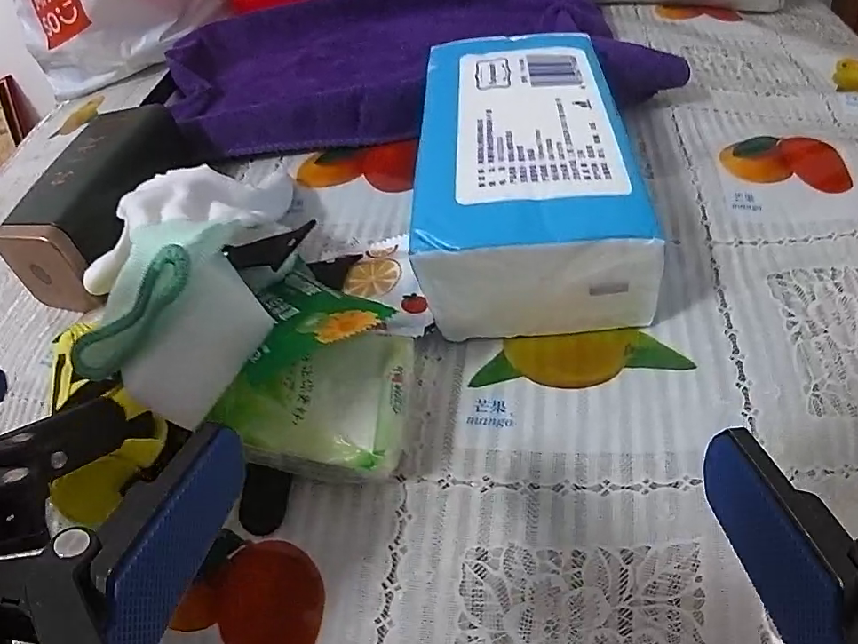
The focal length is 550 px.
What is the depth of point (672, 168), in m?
0.283
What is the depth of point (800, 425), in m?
0.175
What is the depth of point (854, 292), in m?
0.212
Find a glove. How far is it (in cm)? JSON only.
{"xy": [167, 271], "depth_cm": 14.1}
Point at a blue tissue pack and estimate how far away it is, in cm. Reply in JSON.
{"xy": [533, 200], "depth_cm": 19.2}
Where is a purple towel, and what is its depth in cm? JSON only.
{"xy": [319, 66], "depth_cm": 41.1}
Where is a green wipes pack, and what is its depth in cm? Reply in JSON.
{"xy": [319, 405], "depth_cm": 17.6}
